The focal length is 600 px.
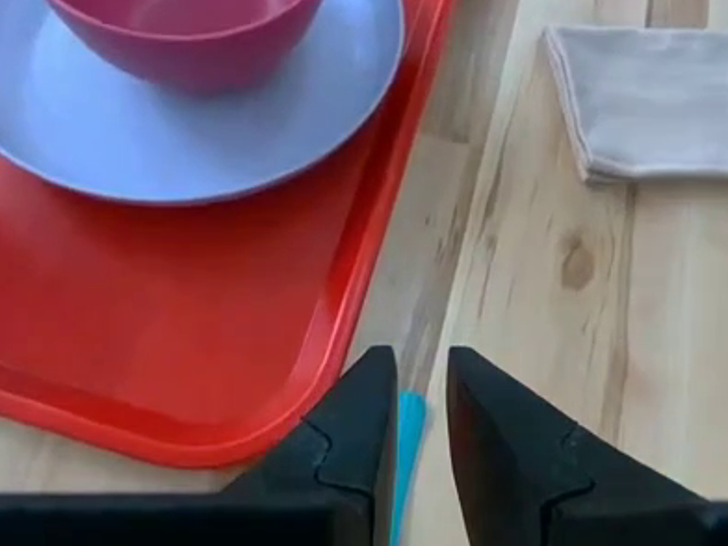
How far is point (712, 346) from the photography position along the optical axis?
0.318m

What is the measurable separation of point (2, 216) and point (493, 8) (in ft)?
1.063

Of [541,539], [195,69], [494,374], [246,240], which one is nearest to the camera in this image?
[541,539]

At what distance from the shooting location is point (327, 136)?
12.91 inches

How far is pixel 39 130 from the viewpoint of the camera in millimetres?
323

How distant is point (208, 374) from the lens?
0.946 feet

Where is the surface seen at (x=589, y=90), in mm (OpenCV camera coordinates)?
(143, -116, 378)

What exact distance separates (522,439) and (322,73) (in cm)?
31.8

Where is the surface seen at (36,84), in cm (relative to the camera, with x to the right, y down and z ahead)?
(-18.3, -10.5, 33.7)

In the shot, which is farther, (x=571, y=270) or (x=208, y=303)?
(x=571, y=270)

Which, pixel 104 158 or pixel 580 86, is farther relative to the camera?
pixel 580 86

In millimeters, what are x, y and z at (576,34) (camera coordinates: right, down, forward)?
(140, -157, 393)

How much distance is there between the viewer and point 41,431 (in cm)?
27.5

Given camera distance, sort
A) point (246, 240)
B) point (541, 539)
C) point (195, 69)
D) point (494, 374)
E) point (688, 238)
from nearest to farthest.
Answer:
1. point (541, 539)
2. point (494, 374)
3. point (195, 69)
4. point (246, 240)
5. point (688, 238)

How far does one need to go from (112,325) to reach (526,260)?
0.711ft

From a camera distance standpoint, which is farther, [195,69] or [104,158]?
[104,158]

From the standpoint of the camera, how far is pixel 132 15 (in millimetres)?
344

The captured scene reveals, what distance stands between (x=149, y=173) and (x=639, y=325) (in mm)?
274

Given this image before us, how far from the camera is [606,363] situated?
309 millimetres

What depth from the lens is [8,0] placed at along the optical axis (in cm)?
34.6

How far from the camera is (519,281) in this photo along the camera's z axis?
32.4 cm

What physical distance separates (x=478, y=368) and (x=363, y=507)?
0.041m

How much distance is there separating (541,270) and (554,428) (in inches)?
10.44
